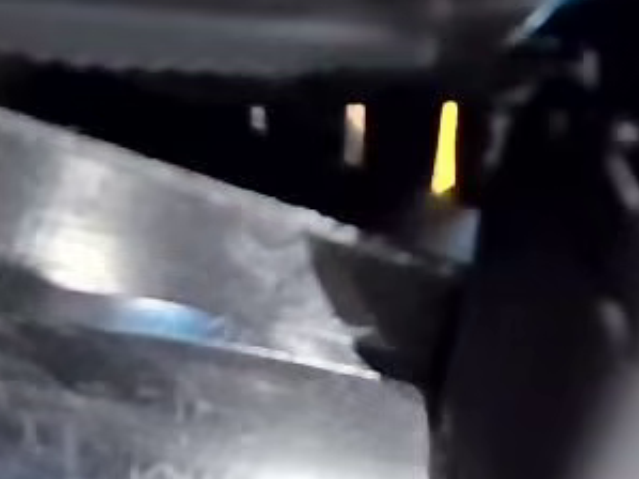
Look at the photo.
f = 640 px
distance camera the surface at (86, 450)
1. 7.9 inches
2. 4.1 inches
2.
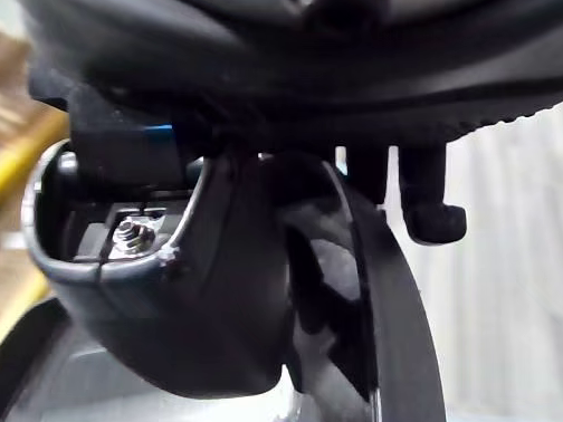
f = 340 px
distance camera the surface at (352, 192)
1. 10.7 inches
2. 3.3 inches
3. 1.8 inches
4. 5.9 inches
2.
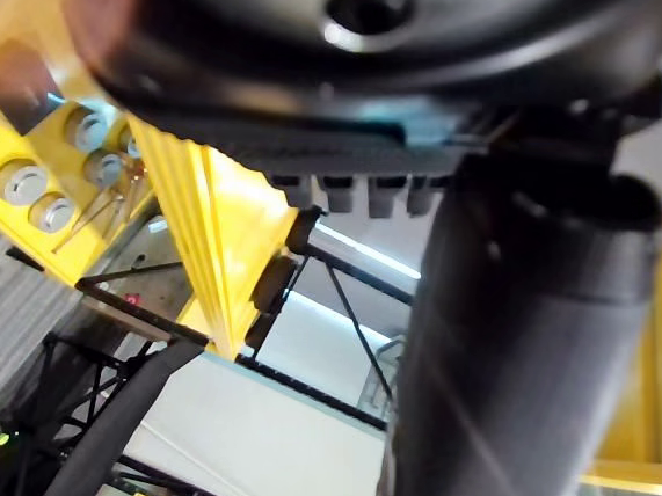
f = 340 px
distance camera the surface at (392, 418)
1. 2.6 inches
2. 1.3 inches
1.
